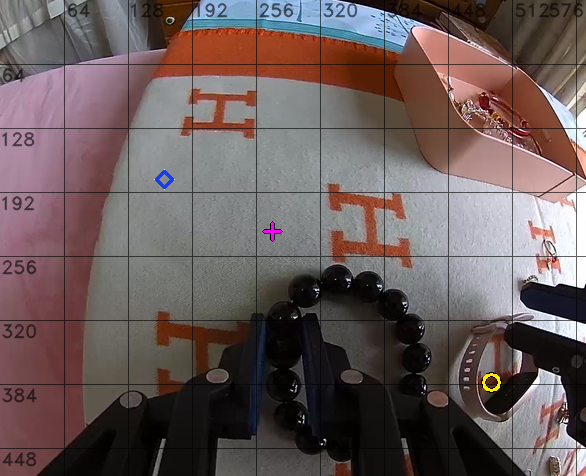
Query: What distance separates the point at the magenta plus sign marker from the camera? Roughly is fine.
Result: Approx. 140 millimetres
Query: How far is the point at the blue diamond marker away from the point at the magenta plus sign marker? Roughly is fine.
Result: Approx. 68 millimetres
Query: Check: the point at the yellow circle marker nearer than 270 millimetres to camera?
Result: Yes
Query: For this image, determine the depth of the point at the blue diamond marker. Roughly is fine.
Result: Approx. 143 millimetres
